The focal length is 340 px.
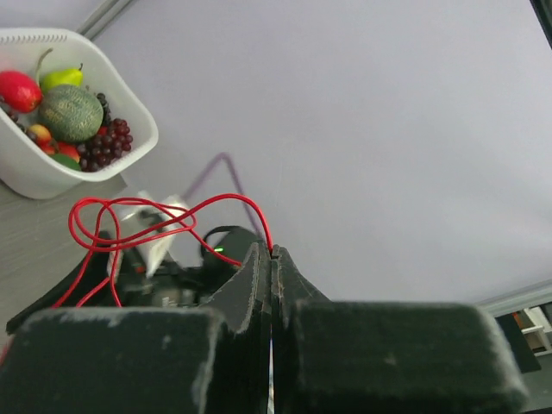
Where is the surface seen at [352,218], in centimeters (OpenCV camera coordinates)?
(17.3, 2.3, 77.9)

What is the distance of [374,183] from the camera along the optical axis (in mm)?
743

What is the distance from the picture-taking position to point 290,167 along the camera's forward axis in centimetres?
78.7

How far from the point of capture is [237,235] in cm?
34.3

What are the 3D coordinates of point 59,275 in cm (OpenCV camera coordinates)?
(-40.0, 12.2, 61.5)

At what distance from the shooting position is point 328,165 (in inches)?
29.94

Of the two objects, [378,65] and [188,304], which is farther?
[378,65]

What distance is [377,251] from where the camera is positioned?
2.571 ft

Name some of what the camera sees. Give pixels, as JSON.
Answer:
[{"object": "red cable", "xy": [95, 242]}]

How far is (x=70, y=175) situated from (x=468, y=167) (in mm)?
743

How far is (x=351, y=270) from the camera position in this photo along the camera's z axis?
815 millimetres

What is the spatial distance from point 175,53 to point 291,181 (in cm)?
40.7

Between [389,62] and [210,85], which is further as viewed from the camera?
[210,85]

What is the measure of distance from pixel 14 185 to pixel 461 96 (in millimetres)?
844

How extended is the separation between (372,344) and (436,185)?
75.4 centimetres

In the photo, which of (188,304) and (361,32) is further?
(361,32)

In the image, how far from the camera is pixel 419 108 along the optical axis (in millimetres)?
676

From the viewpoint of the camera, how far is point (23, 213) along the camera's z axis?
60.9cm
